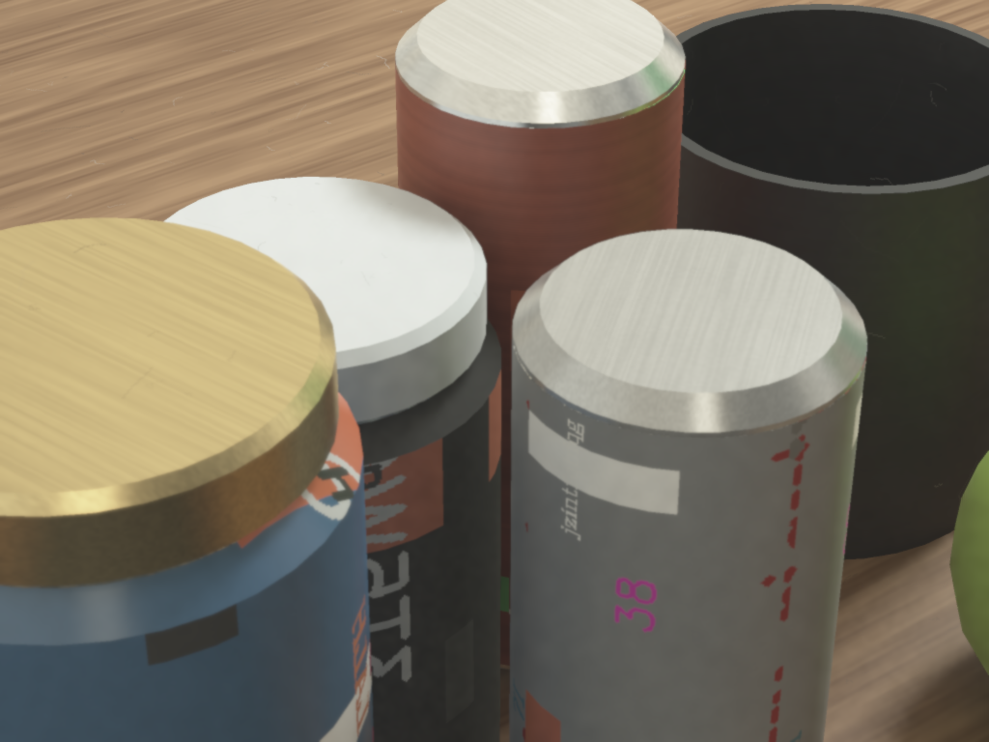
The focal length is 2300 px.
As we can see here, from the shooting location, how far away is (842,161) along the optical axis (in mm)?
544

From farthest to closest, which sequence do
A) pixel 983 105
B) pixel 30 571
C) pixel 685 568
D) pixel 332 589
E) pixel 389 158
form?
pixel 389 158
pixel 983 105
pixel 685 568
pixel 332 589
pixel 30 571

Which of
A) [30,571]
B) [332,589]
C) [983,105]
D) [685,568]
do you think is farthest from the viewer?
[983,105]

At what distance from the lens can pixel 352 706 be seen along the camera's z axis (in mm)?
328

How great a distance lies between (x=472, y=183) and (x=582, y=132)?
0.02 metres

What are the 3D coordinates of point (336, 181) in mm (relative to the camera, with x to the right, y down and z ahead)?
(-28, -34, 413)

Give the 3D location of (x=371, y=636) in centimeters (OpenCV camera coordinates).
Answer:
(-2.1, 4.6, 39.7)

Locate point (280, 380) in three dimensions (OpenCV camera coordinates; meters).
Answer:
(-0.028, 0.001, 0.300)

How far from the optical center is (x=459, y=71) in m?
0.41

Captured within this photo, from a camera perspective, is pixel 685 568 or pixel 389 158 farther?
pixel 389 158

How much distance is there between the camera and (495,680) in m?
0.43

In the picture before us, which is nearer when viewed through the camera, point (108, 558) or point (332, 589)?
point (108, 558)

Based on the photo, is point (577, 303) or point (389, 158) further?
point (389, 158)

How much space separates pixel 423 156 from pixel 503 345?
0.126 ft

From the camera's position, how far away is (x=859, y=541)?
0.50 metres

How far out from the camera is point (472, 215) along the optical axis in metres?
0.41

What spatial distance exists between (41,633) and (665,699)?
4.17 inches

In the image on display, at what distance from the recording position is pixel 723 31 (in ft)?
1.70

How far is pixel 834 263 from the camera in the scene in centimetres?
46.3

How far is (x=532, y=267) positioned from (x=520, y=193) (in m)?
0.01

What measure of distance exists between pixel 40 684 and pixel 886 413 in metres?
0.24

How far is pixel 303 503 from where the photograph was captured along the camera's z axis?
1.001ft

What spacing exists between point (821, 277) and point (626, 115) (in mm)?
67
